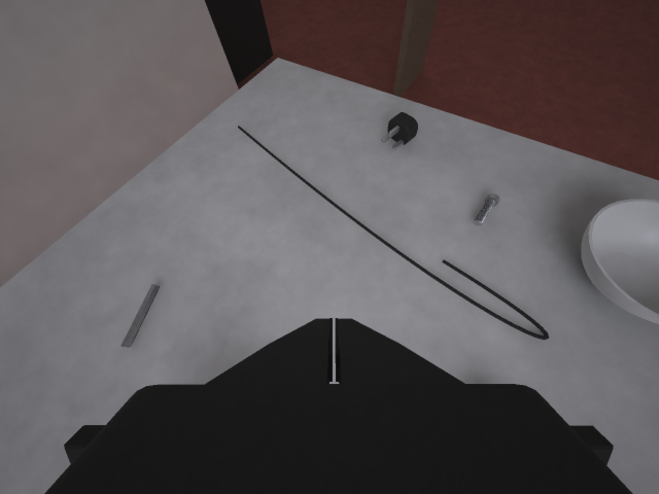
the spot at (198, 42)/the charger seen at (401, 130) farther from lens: the spot at (198, 42)
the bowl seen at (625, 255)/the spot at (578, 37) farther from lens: the spot at (578, 37)
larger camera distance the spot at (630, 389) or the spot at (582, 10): the spot at (582, 10)
